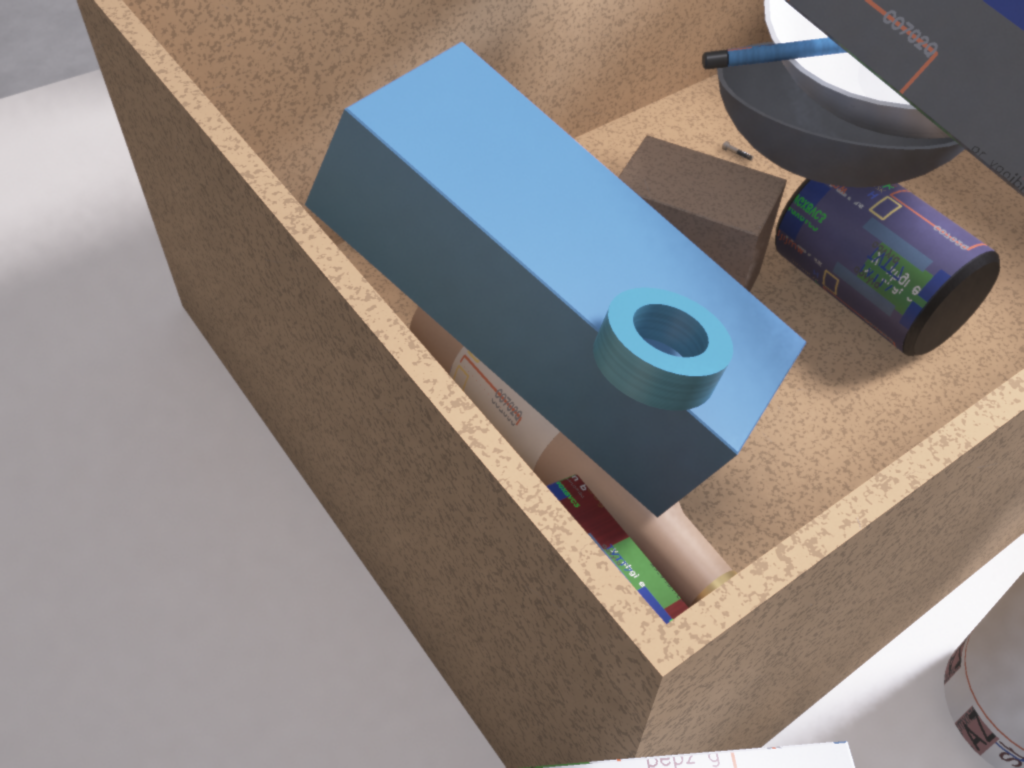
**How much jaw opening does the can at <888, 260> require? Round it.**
About 3 inches.

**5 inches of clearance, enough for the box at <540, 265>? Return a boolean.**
True

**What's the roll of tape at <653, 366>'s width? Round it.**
About 2 inches across.

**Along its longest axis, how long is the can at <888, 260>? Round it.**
Roughly 5 inches.

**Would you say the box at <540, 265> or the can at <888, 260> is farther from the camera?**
My answer is the can.

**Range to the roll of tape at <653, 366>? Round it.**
Roughly 15 inches.

